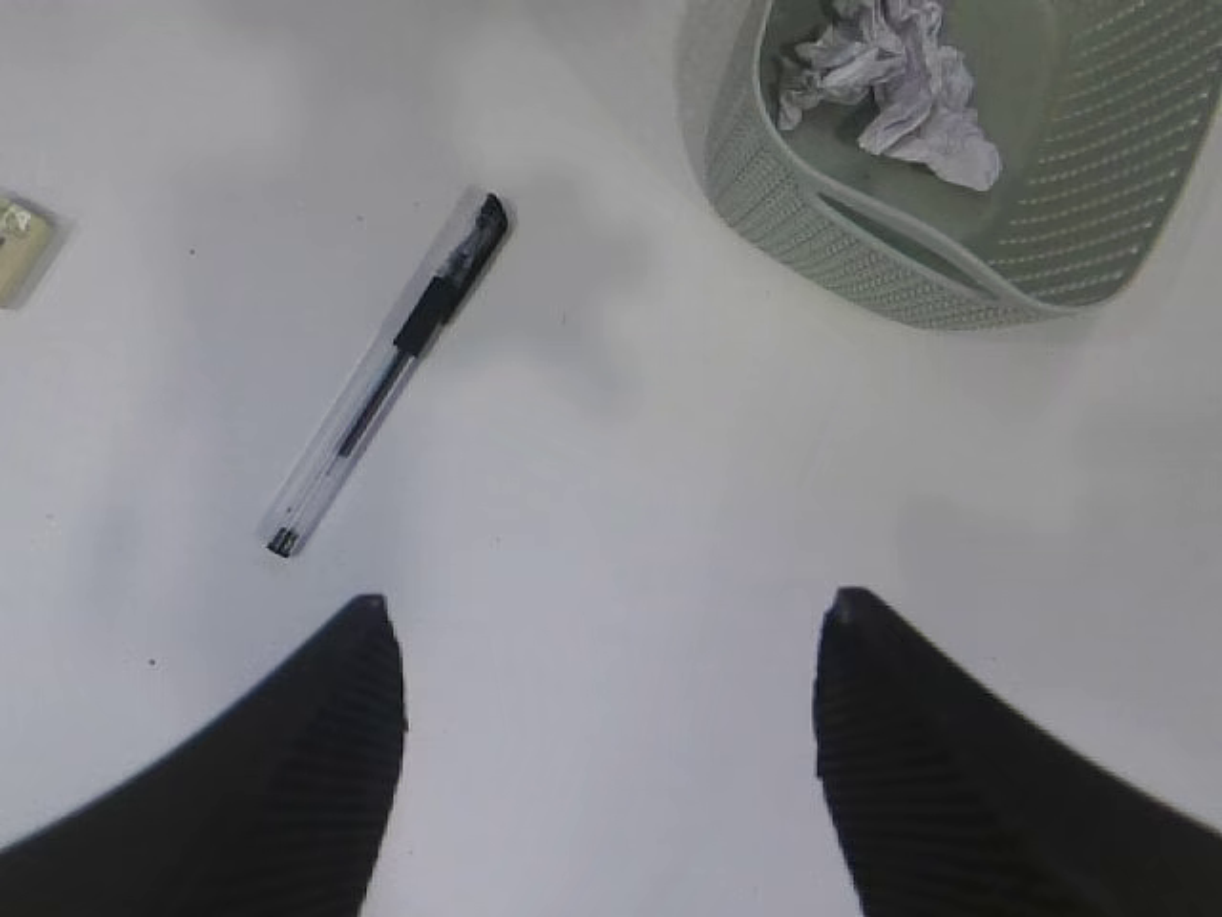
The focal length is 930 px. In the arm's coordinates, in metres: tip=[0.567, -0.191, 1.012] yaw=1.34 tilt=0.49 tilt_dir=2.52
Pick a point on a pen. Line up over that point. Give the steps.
Pen: pixel (384, 371)
Spot straight below the gripper: (471, 508)
Error right in the image ≈ -0.030 m
Error up in the image ≈ 0.050 m
Image right, in the arm's axes = (cos(yaw), sin(yaw)) = (cos(1.34), sin(1.34)) = (0.229, 0.973)
Image up, in the arm's axes = (-sin(yaw), cos(yaw)) = (-0.973, 0.229)
Move = error right × image right + error up × image up = -0.030 × (0.229, 0.973) + 0.050 × (-0.973, 0.229) = (-0.056, -0.018) m
Goal = tip + move = (0.567, -0.191) + (-0.056, -0.018) = (0.511, -0.209) m
Distance to move = √((-0.056)² + (-0.018)²) = 0.059 m
Already lined up (within 0.02 m)? 0.059 ≥ 0.02, so no
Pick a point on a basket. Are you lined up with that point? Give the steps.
Basket: pixel (900, 266)
Spot straight below the gripper: (471, 508)
Error right in the image ≈ 0.136 m
Error up in the image ≈ 0.081 m
Image right, in the arm's axes = (cos(yaw), sin(yaw)) = (cos(1.34), sin(1.34)) = (0.229, 0.973)
Image up, in the arm's axes = (-sin(yaw), cos(yaw)) = (-0.973, 0.229)
Move = error right × image right + error up × image up = 0.136 × (0.229, 0.973) + 0.081 × (-0.973, 0.229) = (-0.048, 0.151) m
Goal = tip + move = (0.567, -0.191) + (-0.048, 0.151) = (0.519, -0.040) m
Distance to move = √((-0.048)² + 0.151²) = 0.158 m
Lined up (within 0.02 m)? 0.158 ≥ 0.02, so no
